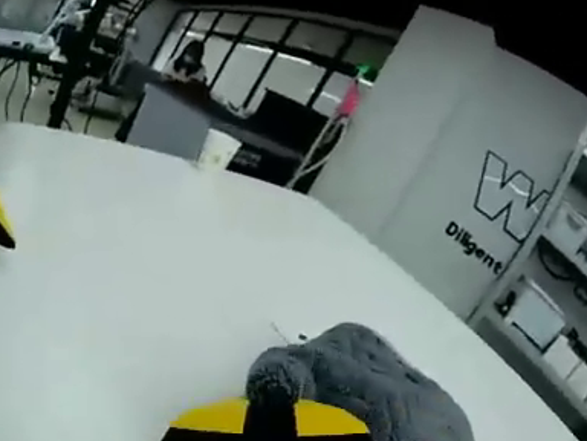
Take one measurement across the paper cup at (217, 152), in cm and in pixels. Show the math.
True size ≈ 7.5 cm
Endpoints: (209, 169), (226, 135)
Size in pixels = √((226 - 209)² + (169 - 135)²) = 38 px
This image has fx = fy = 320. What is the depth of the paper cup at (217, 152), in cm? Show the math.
Depth = focal length × true size / size in pixels = 320 × 7.5 / 38 = 63.2 cm
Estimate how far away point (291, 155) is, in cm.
261.8
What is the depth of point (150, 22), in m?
4.864
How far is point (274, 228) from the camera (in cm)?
55.3
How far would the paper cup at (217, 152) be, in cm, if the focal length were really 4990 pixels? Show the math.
Depth = focal length × true size / size in pixels = 4990 × 7.5 / 38 = 984.9 cm
